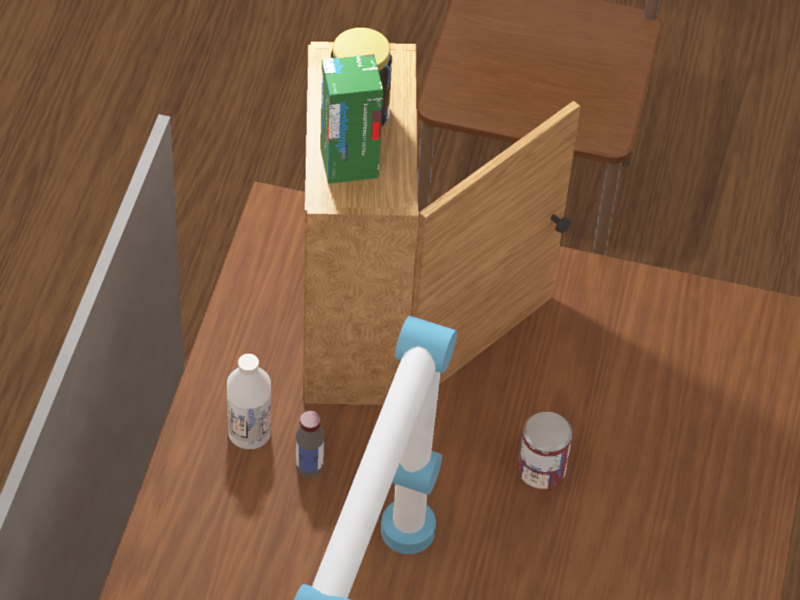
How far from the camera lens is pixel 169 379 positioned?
4.338m

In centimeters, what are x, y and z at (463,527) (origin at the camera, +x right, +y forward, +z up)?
(9.6, 354.6, -34.4)

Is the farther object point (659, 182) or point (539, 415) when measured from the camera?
point (659, 182)

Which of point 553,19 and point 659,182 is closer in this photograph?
point 553,19

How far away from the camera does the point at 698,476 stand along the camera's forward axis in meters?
3.619

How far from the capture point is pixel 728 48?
17.853 ft

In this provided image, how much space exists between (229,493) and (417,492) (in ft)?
1.068

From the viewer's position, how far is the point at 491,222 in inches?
136.81

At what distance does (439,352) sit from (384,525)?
449 millimetres

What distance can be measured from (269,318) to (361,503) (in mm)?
793

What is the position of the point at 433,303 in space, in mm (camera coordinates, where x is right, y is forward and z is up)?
(50, 3501, -5)

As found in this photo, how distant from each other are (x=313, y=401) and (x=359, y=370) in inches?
4.32

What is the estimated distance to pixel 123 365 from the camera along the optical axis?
3.941 metres

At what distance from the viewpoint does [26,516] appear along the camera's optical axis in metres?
3.519

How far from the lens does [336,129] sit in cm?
324.9

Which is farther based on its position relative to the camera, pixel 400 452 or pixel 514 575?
pixel 514 575

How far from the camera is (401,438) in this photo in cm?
309.0

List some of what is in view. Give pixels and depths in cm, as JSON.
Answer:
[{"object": "box", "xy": [350, 118], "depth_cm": 323.6}, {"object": "bottle", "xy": [309, 445], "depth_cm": 352.0}]
